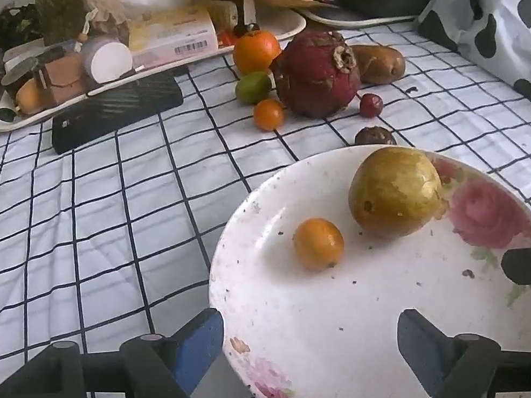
[request] The yellow-green round fruit at (394, 191): how wide?
(A) 8 inches
(B) 16 inches
(C) 4 inches
(D) 2 inches
[reply] (D)
[request] Give the 3D distance separating the red berry at (371, 105) and the small orange fruit at (269, 114).
(A) 8 inches
(B) 33 inches
(C) 4 inches
(D) 16 inches
[reply] (C)
[request] Distance from the yellow-green round fruit at (394, 191) to the brown fruit at (382, 63)?
(A) 2 inches
(B) 8 inches
(C) 5 inches
(D) 3 inches
[reply] (B)
[request] Depth of the white flowered plate from the viewer?
(A) 4 inches
(B) 2 inches
(C) 16 inches
(D) 8 inches
[reply] (D)
[request] Estimate the distance between the camera and the big dark red fruit at (317, 74).
(A) 6 inches
(B) 3 inches
(C) 2 inches
(D) 12 inches
[reply] (D)
